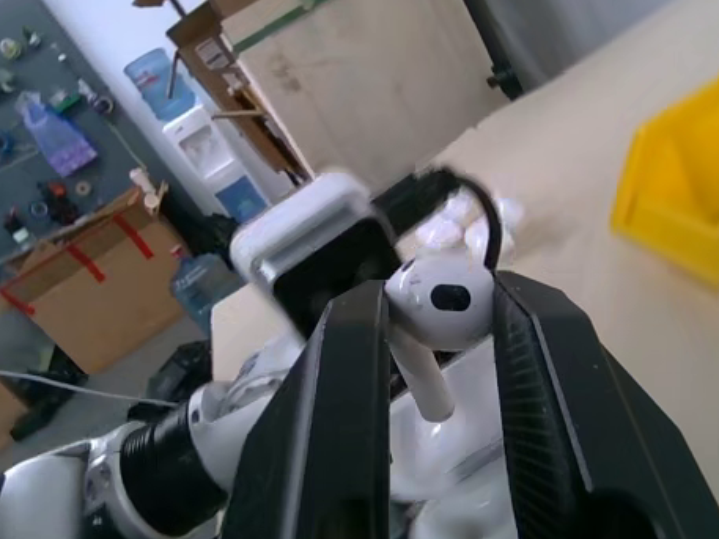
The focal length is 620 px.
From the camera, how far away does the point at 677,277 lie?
341mm

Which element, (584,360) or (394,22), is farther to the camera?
(394,22)

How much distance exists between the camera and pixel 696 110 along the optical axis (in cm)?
35.4

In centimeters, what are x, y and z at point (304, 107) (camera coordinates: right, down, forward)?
(-9.1, -27.2, 103.8)

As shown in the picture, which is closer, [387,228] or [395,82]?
[387,228]

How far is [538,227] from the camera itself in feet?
1.584

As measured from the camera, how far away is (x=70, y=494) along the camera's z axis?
12.06 inches

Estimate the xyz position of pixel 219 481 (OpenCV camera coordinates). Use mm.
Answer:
(-64, 98, 294)

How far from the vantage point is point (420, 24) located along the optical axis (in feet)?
3.342

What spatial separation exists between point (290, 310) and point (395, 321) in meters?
0.103

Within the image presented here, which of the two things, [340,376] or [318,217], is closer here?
[340,376]

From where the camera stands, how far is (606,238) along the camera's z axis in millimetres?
415

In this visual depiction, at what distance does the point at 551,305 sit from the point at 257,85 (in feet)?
3.269

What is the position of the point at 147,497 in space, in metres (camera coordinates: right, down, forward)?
(-0.098, 0.106, 0.297)

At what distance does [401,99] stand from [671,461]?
105.0 cm

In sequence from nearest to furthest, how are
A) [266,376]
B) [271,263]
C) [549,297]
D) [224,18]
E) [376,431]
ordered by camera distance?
[376,431] → [549,297] → [271,263] → [266,376] → [224,18]

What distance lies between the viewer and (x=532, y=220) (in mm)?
496

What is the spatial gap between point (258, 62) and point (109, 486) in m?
0.822

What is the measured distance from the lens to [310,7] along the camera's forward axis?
38.33 inches

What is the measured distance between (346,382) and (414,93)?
104.6cm

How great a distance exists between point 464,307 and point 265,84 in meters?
0.979

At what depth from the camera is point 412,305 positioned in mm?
99

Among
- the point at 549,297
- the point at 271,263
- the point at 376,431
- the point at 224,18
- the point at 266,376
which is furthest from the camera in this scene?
the point at 224,18
